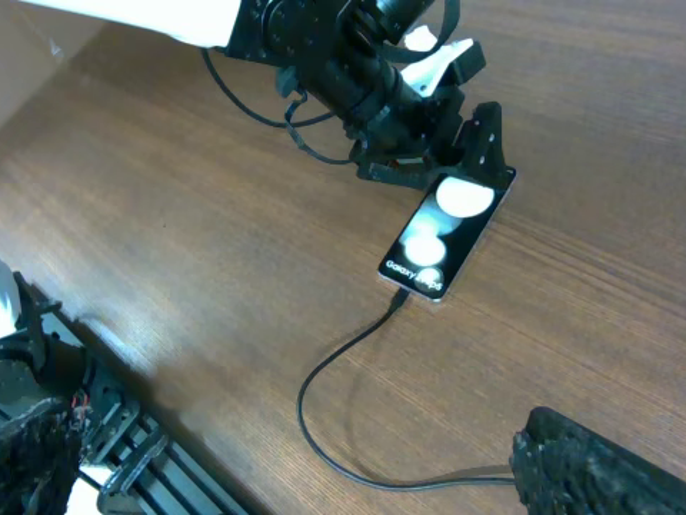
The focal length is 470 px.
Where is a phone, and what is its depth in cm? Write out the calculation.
Location: (432, 248)
Endpoints: (415, 212), (472, 248)
Span in pixels = √((472 - 415)² + (248 - 212)²) = 67 px
Actual span ≈ 6.8 cm
Distance = focal length × actual span / span in pixels = 470 × 6.8 / 67 = 47.7 cm
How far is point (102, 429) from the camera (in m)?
0.438
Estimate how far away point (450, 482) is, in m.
0.360
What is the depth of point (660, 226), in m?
0.403
